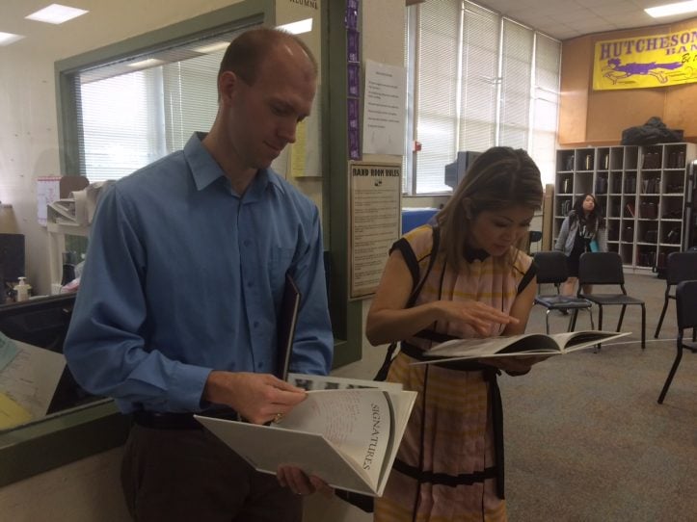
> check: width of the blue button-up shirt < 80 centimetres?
yes
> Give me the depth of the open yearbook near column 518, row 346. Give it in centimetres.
152 centimetres
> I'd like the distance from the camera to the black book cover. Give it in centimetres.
149 centimetres
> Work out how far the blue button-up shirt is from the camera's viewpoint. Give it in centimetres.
140 centimetres
